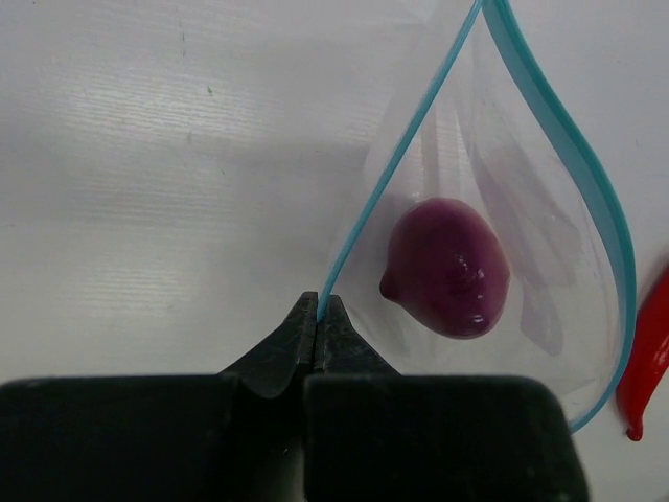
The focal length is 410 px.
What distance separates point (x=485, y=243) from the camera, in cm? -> 19.7 centimeters
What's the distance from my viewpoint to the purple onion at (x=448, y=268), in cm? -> 19.2 centimeters
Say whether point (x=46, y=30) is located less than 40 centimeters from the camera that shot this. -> yes
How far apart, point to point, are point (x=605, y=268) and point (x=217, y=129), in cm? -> 28.6 centimeters
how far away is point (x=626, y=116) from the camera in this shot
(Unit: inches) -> 10.7 inches
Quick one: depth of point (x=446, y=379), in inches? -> 1.4 inches
